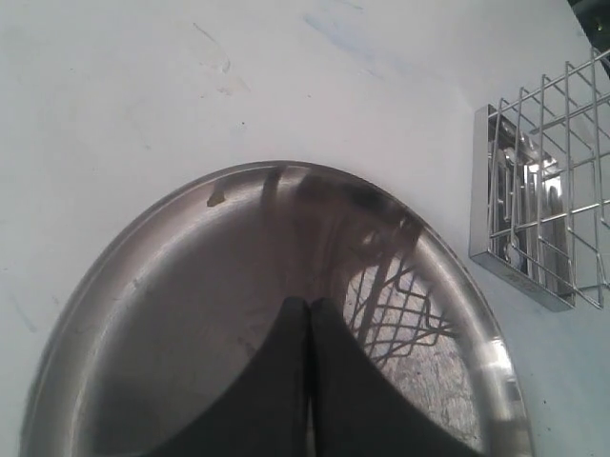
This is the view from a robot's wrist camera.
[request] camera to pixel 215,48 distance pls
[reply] I'd say 0.285 m.
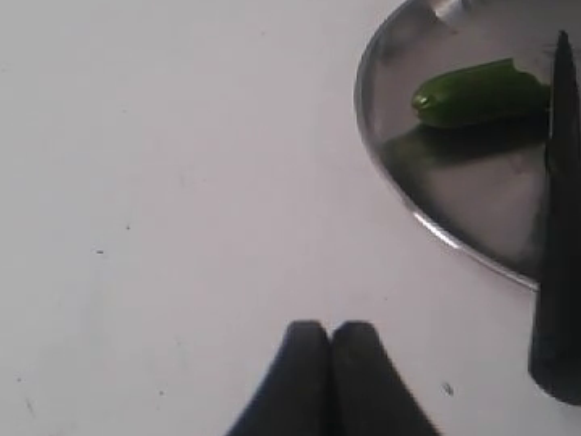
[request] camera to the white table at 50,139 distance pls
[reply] I'd say 0.371 m.
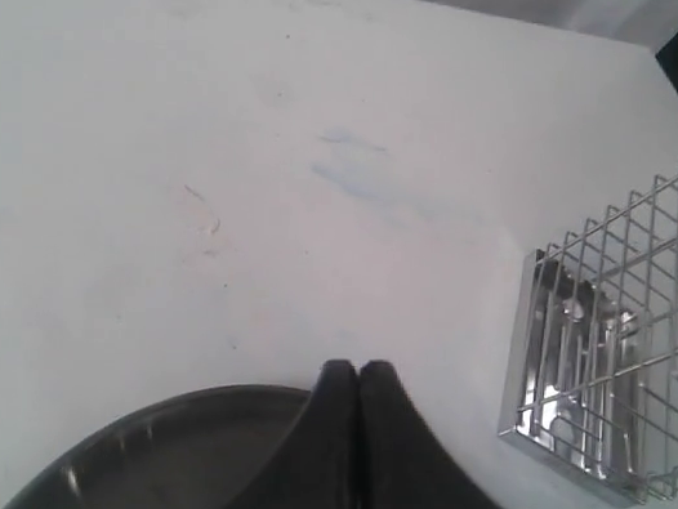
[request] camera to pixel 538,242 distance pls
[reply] I'd say 0.509 m.
